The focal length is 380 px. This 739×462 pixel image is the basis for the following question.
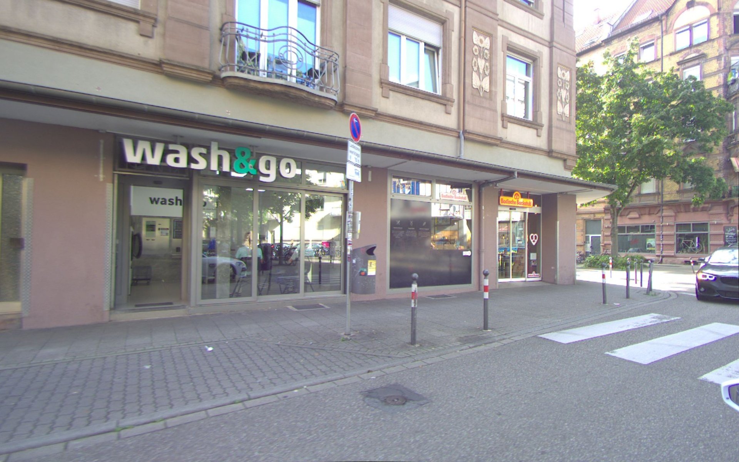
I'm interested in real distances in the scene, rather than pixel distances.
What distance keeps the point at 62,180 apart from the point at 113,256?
1519 millimetres

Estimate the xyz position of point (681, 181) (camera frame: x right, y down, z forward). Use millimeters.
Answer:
(23001, -3713, 28241)

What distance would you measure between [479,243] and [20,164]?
31.8ft

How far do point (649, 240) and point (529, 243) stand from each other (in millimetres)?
20908

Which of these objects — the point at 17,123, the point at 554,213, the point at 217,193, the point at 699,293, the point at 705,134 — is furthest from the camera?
the point at 705,134

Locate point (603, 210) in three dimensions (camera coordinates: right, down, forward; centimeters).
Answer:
(2013, -196, 3300)

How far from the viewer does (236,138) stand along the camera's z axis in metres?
6.65

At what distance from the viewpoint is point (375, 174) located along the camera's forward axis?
8874 millimetres

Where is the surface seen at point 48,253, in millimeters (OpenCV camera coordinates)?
(-4893, 288, 5728)

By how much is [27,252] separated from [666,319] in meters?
10.6

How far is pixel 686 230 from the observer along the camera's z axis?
104 ft

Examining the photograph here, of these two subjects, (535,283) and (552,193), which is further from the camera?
(552,193)

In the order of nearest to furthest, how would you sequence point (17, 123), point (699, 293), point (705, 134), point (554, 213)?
point (17, 123) < point (699, 293) < point (554, 213) < point (705, 134)

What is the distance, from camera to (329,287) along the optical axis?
827cm

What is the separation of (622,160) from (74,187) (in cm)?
2829

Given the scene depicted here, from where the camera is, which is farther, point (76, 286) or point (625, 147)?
point (625, 147)

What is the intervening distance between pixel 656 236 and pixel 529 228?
20.8 m

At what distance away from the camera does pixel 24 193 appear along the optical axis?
5618mm

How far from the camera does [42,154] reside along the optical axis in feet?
18.8

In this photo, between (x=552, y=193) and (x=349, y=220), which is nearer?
(x=349, y=220)

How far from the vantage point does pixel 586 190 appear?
12.8m

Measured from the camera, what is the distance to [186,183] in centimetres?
741

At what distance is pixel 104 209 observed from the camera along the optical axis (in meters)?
6.12
